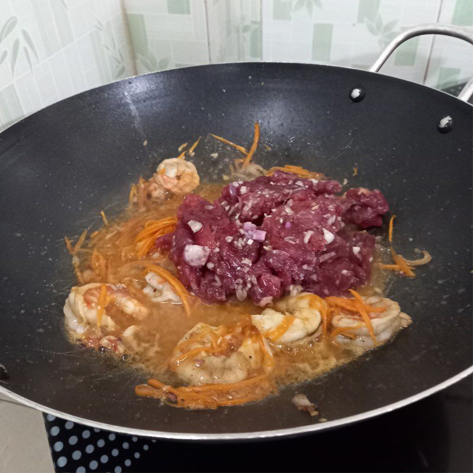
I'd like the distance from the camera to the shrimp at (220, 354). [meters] About 0.379 m.
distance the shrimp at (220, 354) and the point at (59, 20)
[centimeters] It comes to 26.1 cm.
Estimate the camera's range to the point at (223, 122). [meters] 0.514 m from the camera.
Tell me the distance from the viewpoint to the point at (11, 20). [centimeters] Close to 42.9 cm.
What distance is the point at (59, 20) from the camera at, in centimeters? Roughly 47.1 cm.
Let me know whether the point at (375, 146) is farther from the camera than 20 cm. Yes.
